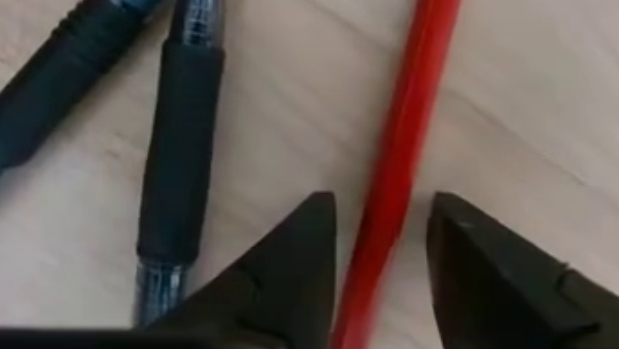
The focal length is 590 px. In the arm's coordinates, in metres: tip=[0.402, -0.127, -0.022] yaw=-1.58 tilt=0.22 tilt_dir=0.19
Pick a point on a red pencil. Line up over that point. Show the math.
Red pencil: pixel (420, 90)
Where the gripper would land: (384, 217)
Error right in the image ≈ 0.005 m
Error up in the image ≈ 0.026 m
Image right, in the arm's axes = (cos(yaw), sin(yaw)) = (cos(-1.58), sin(-1.58)) = (-0.009, -1.000)
Image up, in the arm's axes = (-sin(yaw), cos(yaw)) = (1.000, -0.009)
Move = error right · image right + error up · image up = 0.005 · (-0.009, -1.000) + 0.026 · (1.000, -0.009) = (0.026, -0.005) m
Goal = tip + move = (0.402, -0.127) + (0.026, -0.005) = (0.428, -0.132) m
Length of the move = √(0.026² + (-0.005)²) = 0.026 m
Already lined up (within 0.02 m)? 0.026 ≥ 0.02, so no
